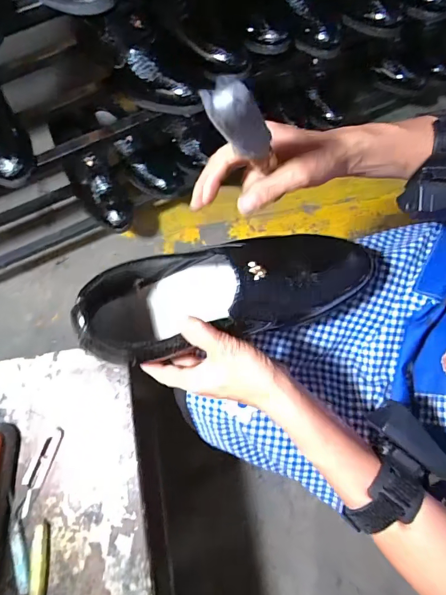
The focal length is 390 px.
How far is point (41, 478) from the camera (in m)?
0.47
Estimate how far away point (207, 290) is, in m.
0.30
